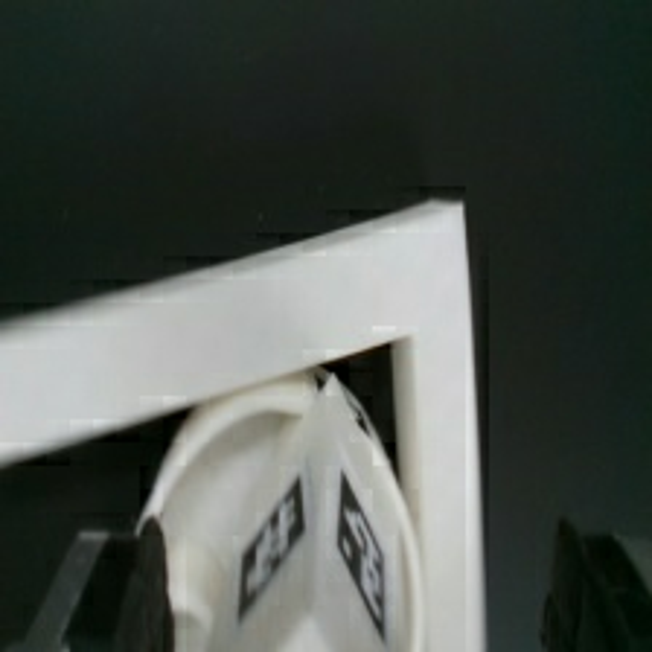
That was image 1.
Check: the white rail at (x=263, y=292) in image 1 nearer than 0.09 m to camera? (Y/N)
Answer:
N
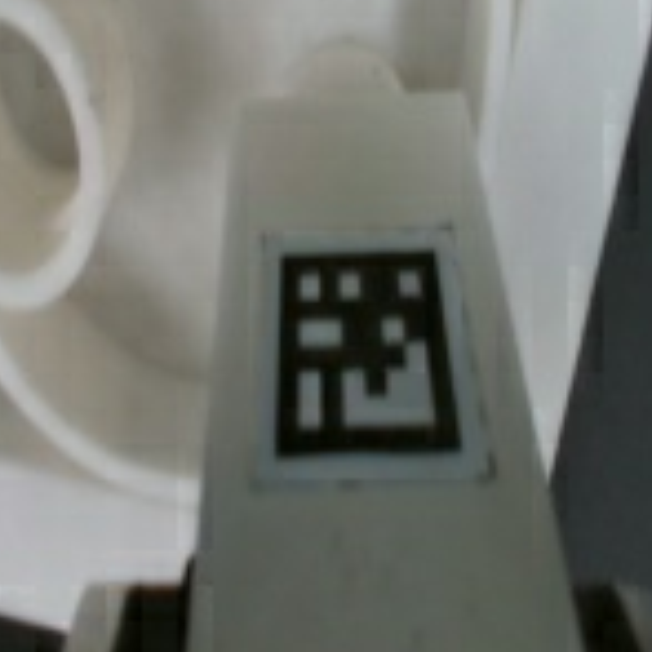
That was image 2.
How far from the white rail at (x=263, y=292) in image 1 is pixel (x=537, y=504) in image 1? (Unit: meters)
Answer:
0.131 m
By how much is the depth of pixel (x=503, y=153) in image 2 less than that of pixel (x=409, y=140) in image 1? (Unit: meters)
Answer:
0.059 m
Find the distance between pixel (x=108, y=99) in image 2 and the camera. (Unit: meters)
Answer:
0.125 m
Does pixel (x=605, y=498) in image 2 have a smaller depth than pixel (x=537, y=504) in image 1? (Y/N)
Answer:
Y
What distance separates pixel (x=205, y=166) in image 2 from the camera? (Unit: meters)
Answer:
0.141 m
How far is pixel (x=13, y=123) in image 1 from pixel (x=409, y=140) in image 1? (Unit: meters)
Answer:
0.138 m
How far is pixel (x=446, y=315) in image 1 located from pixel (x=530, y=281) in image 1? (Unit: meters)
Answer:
0.055 m
